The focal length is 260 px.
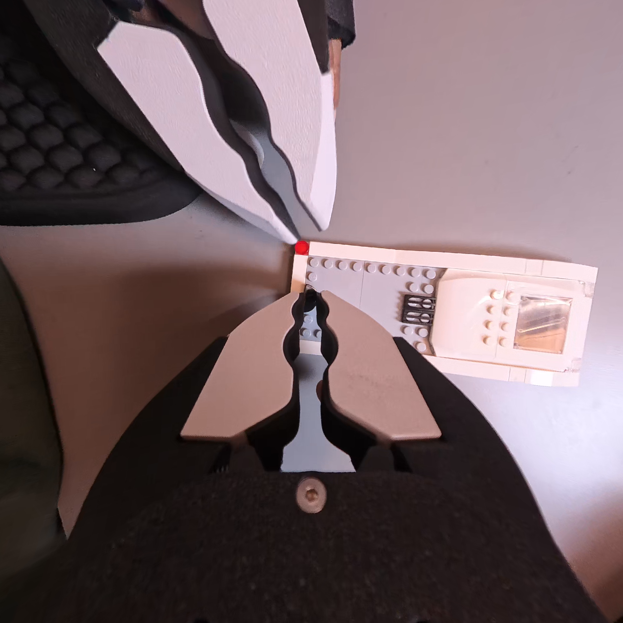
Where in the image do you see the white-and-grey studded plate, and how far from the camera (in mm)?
(371, 293), 148 mm

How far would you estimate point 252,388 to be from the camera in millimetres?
76

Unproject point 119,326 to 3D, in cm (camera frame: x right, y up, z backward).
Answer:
(-12.1, -1.0, -16.5)

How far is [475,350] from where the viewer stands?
0.459 ft

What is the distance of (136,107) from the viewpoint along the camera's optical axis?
3.73 inches

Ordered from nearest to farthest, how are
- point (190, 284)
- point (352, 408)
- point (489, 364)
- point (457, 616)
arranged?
point (457, 616)
point (352, 408)
point (489, 364)
point (190, 284)

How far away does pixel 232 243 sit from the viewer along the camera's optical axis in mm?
158

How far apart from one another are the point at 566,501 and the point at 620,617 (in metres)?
0.08

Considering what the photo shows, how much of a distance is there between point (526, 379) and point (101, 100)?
22.5 centimetres

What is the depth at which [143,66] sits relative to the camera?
0.09m

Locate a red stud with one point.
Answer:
(301,247)

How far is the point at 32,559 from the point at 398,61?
0.36m

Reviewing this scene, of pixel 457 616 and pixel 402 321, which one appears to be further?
pixel 402 321

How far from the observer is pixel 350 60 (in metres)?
0.15

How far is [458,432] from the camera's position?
64mm

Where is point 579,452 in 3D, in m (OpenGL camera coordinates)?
(0.153, -0.081, -0.150)

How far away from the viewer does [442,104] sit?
14.6 centimetres

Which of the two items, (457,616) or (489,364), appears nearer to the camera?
(457,616)
